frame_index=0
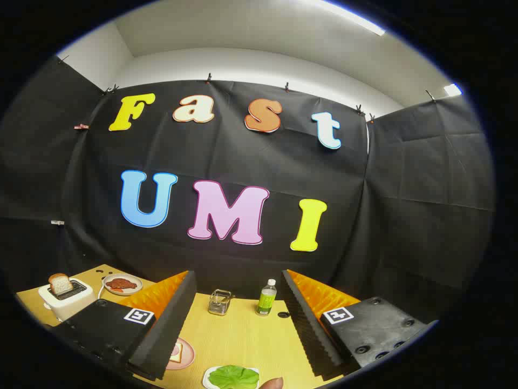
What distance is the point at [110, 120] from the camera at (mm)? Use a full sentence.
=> From where the picture was taken, the point at [110, 120] is about 720 mm away.
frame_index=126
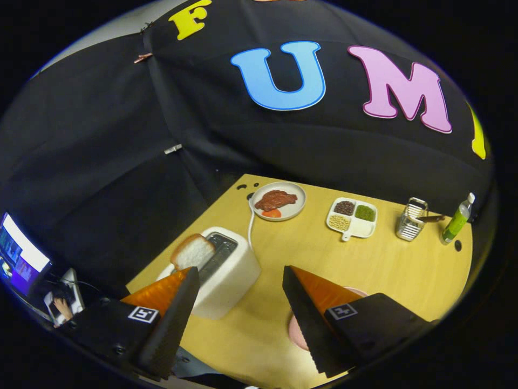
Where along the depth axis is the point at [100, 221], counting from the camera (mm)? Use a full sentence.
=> The camera sees the point at [100, 221] at a depth of 552 mm.
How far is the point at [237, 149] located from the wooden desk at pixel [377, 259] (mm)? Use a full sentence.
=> Going straight from the point at [237, 149] to the wooden desk at pixel [377, 259] covers 767 mm.
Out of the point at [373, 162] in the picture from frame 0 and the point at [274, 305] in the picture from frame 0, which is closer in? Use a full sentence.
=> Looking at the point at [373, 162] in the picture from frame 0 and the point at [274, 305] in the picture from frame 0, the camera sits closer to the point at [274, 305] in the picture from frame 0.
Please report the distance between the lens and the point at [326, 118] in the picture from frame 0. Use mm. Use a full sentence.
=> The range from the camera to the point at [326, 118] in the picture from frame 0 is 906 mm.
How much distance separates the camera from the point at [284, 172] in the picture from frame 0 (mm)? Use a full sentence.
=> The camera is separated from the point at [284, 172] in the picture from frame 0 by 831 mm.
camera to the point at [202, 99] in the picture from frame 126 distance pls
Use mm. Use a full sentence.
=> Seen from the camera, the point at [202, 99] in the picture from frame 126 lies at a depth of 669 mm.
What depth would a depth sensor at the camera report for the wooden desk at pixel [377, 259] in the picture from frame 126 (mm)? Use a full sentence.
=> Seen from the camera, the wooden desk at pixel [377, 259] in the picture from frame 126 lies at a depth of 375 mm.
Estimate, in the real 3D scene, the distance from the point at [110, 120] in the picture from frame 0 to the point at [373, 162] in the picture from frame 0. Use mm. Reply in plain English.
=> Straight-line distance, the point at [110, 120] in the picture from frame 0 to the point at [373, 162] in the picture from frame 0: 1648 mm.
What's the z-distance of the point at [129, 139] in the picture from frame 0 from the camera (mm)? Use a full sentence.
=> Seen from the camera, the point at [129, 139] in the picture from frame 0 lies at a depth of 737 mm.
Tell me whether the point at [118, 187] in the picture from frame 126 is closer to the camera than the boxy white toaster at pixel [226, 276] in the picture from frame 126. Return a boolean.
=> False
